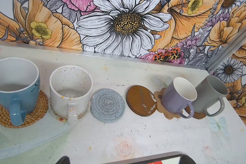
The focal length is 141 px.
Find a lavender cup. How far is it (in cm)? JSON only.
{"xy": [179, 95], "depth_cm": 42.3}
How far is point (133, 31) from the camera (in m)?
0.54
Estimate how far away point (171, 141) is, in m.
0.42
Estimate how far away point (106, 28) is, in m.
0.51
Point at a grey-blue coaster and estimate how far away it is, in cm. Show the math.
Position in the image: (108, 105)
Opposite edges: (107, 88), (107, 123)
Span in pixels = 123 - 88 = 35 px
True span ≈ 10.8 cm
Distance from the camera = focal length × true span / span in pixels = 141 × 10.8 / 35 = 43.5 cm
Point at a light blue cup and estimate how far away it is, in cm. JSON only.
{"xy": [14, 85], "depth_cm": 31.1}
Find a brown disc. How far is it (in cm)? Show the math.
Position in the image: (141, 101)
Opposite edges: (128, 88), (153, 112)
Span in pixels = √((153 - 128)² + (112 - 88)²) = 35 px
True span ≈ 11.0 cm
Distance from the camera = focal length × true span / span in pixels = 141 × 11.0 / 35 = 44.3 cm
